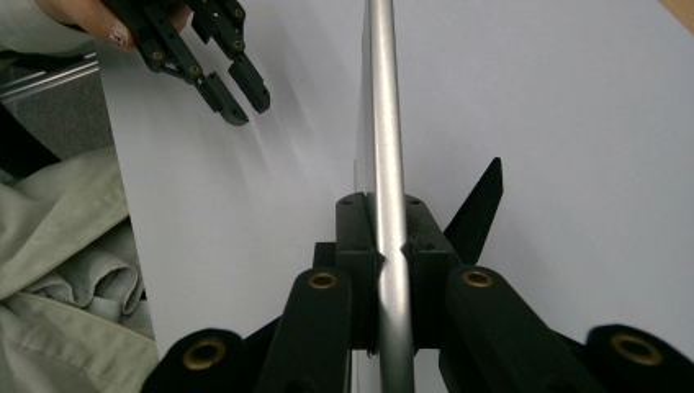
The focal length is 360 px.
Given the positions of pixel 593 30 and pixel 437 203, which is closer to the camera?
pixel 437 203

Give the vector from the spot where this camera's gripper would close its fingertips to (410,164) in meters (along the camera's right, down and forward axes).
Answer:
(0.043, -0.032, 0.179)

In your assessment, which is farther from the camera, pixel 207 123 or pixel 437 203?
pixel 207 123

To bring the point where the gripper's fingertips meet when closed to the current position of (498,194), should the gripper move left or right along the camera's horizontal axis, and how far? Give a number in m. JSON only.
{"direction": "right", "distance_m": 0.107}

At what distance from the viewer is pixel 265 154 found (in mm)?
305

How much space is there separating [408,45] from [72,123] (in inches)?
51.13

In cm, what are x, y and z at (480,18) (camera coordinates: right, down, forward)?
(12.6, -16.7, 33.3)

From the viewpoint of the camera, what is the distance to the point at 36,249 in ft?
0.96

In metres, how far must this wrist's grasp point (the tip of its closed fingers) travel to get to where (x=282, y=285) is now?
0.18

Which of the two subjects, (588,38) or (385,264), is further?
(588,38)

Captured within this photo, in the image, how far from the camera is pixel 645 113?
0.29 m

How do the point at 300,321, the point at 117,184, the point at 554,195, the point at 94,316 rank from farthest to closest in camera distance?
the point at 117,184, the point at 94,316, the point at 554,195, the point at 300,321

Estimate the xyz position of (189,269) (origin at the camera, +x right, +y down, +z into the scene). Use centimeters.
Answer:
(-12.3, 5.7, 27.8)

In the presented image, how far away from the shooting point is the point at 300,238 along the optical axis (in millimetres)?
278

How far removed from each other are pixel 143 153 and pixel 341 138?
0.582ft

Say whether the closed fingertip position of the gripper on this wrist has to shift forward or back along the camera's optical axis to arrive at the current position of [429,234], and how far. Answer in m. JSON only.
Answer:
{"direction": "back", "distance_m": 0.028}

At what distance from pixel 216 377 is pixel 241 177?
0.26 meters

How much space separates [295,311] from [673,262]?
30.5 cm

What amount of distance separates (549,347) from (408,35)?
33.2 cm

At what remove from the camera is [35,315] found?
0.914ft

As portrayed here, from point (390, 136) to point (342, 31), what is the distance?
0.29 meters

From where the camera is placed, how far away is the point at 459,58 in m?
0.32

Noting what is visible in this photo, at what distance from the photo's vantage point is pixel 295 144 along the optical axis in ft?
1.00

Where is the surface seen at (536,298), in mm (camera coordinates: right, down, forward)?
(133, 72, 249)

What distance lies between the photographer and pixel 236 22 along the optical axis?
0.833 feet

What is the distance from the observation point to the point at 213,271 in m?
0.28

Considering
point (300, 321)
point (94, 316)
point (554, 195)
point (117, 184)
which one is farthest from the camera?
point (117, 184)
